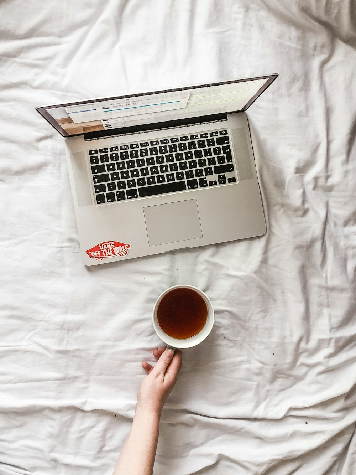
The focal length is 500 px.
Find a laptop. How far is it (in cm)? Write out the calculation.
Pixel: (161, 169)
Endpoints: (72, 188), (250, 150)
Size in the image = √((250 − 72)² + (188 − 150)²) = 182 px
Physical size ≈ 33.5 cm
Depth = focal length × physical size ÷ size in the image = 500 × 33.5 ÷ 182 = 92.0 cm
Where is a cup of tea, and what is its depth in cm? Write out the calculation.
Pixel: (183, 316)
Endpoints: (174, 349), (190, 285)
Size in the image = √((190 − 174)² + (349 − 285)²) = 66 px
Physical size ≈ 12.0 cm
Depth = focal length × physical size ÷ size in the image = 500 × 12.0 ÷ 66 = 90.9 cm
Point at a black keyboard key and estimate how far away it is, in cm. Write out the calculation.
Pixel: (162, 188)
Endpoints: (139, 192), (185, 185)
Size in the image = √((185 − 139)² + (192 − 185)²) = 47 px
Physical size ≈ 8.7 cm
Depth = focal length × physical size ÷ size in the image = 500 × 8.7 ÷ 47 = 92.6 cm
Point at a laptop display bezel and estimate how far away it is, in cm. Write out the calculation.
Pixel: (139, 94)
Endpoints: (43, 117), (277, 77)
Size in the image = √((277 − 43)² + (117 − 77)²) = 237 px
Physical size ≈ 39.1 cm
Depth = focal length × physical size ÷ size in the image = 500 × 39.1 ÷ 237 = 82.5 cm
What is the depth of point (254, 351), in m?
0.95
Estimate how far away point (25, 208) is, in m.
0.94
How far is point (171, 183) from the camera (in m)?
0.91
